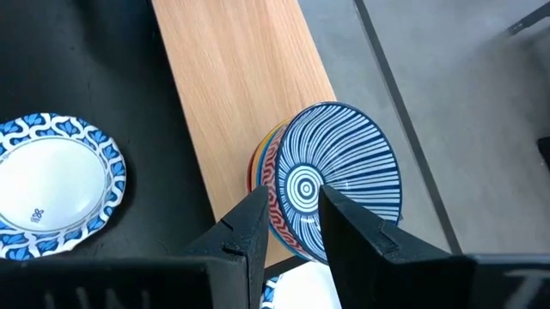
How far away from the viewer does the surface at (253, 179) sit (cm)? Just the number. 22.8
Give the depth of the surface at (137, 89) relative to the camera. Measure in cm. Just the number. 45.7
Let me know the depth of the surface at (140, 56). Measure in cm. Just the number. 47.2
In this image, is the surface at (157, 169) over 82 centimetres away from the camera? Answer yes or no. no
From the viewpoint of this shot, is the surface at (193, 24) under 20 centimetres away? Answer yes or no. no
